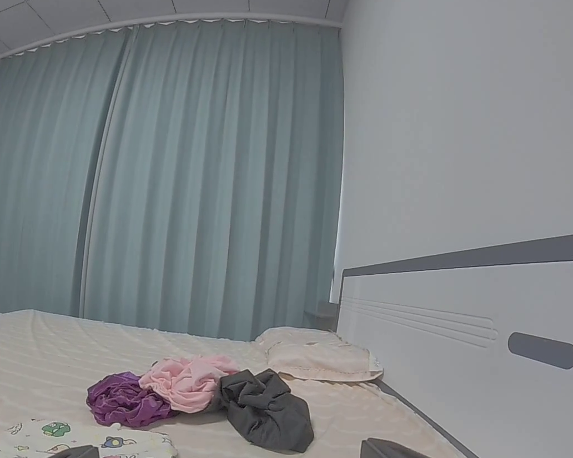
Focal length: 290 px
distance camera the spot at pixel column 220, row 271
1.81m
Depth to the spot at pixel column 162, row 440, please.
0.35m
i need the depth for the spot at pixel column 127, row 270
1.74m
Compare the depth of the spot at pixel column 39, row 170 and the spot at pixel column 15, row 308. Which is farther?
The spot at pixel column 39, row 170
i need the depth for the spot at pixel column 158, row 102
2.02m
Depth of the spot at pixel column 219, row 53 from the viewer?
2.17m
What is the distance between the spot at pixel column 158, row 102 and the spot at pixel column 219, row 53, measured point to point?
0.63m
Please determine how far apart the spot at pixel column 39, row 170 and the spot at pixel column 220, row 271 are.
1.69m
